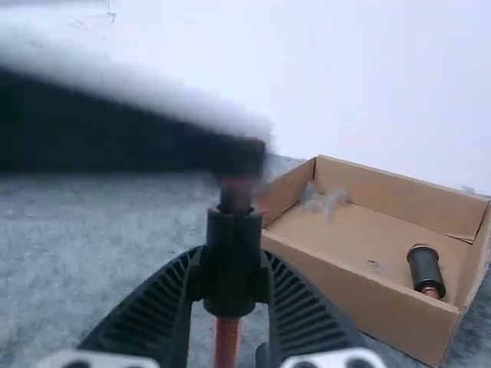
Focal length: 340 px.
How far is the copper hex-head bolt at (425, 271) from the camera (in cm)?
21.9
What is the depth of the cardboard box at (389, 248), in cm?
25.1
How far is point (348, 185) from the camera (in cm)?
34.0
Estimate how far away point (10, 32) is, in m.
0.722
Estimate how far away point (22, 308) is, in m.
0.223
